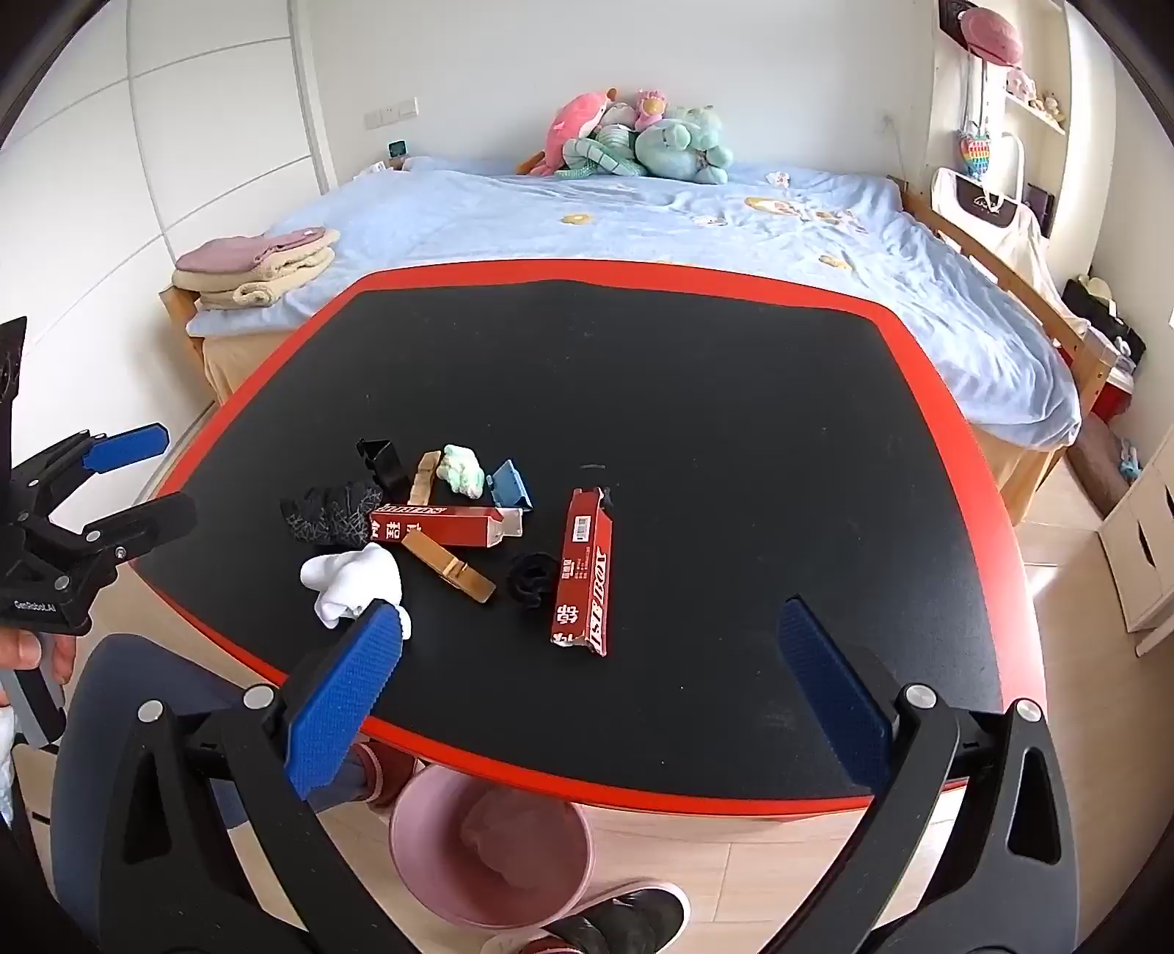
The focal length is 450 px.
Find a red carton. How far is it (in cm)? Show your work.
Location: (585, 577)
Endpoints: (560, 569), (610, 572)
Size in pixels = √((610 - 560)² + (572 - 569)²) = 50 px
Real size ≈ 2.5 cm
Distance = focal length × real size / size in pixels = 450 × 2.5 / 50 = 22.5 cm
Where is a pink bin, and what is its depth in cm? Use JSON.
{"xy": [417, 826], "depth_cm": 36.1}
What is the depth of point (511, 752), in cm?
17.2
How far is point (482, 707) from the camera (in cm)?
18.6
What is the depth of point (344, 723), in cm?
7.5
